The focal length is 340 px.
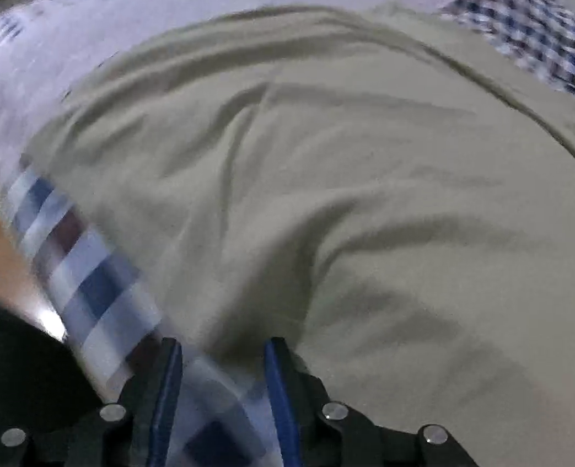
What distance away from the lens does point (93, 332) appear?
0.128m

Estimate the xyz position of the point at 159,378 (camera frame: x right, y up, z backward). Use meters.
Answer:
(-0.034, -0.040, -0.083)

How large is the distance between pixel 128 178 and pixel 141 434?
0.404ft

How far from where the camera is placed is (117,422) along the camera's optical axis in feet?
0.206

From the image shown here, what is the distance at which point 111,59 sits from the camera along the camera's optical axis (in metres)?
0.202

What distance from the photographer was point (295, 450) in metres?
0.067

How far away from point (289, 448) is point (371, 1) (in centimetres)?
70.4

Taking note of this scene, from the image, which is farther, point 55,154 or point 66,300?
point 55,154

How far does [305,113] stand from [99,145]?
0.367 ft

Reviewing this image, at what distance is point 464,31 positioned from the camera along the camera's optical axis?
20.99 inches

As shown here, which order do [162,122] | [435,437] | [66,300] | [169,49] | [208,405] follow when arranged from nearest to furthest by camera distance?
[435,437]
[208,405]
[66,300]
[162,122]
[169,49]

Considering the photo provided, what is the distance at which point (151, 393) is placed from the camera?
7.7cm

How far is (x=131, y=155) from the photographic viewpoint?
157mm

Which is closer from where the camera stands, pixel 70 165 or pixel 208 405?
pixel 208 405

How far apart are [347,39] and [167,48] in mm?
134

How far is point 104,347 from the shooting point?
12.5 cm

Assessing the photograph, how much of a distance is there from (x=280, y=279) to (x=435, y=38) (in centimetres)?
48.0

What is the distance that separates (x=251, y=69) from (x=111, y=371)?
0.182 m

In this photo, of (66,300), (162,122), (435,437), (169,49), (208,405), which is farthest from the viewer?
(169,49)

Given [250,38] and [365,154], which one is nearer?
[365,154]

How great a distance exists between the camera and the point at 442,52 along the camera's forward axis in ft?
1.065

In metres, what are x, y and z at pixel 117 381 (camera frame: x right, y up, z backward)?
(-0.069, -0.061, -0.118)

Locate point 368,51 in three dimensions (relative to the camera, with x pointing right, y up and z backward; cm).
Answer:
(6.7, 13.8, -22.8)
